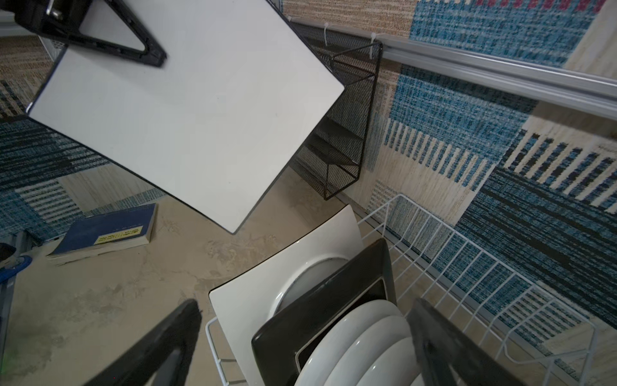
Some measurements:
Quick check: is the top white plate at (204,124) to the left of the end effector?
A. No
B. Yes
=> B
Ignoring horizontal offset, is the top white plate at (204,124) down or up from the black plate at (286,341) in the frame?
A. up
B. down
=> A
In this image, should the gripper shift left or right to widen the gap between itself and the black plate at (286,341)?
A. left
B. right
=> B
